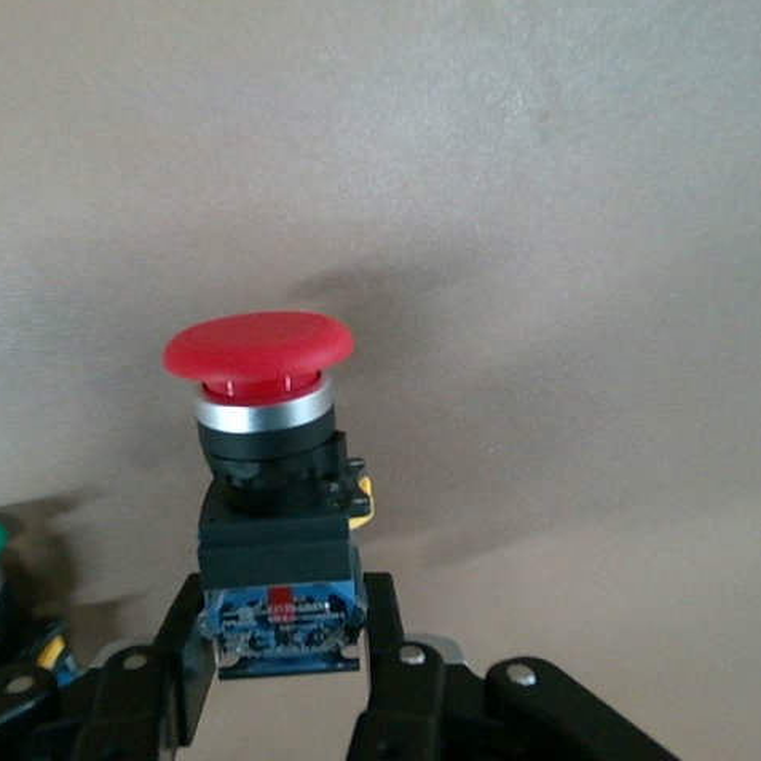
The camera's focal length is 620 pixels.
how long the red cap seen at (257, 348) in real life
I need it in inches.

approx. 1.6 inches

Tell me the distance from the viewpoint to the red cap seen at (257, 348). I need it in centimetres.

approx. 12.8 centimetres

